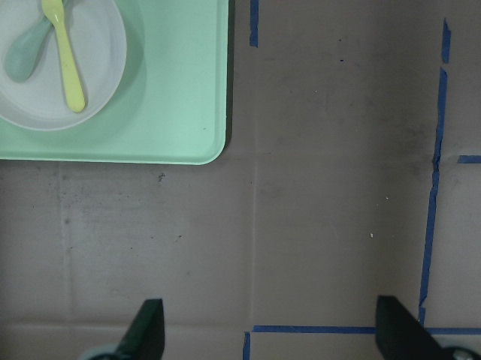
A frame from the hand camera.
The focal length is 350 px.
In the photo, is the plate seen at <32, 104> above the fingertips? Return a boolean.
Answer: true
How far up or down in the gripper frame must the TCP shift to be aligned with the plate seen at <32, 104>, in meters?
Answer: 0.124 m up
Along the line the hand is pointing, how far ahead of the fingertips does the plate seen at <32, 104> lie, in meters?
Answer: 0.284 m
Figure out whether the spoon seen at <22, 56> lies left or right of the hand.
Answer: left
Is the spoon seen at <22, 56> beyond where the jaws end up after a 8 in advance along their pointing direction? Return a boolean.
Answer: true
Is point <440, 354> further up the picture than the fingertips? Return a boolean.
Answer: false
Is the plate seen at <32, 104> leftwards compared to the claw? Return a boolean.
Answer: true
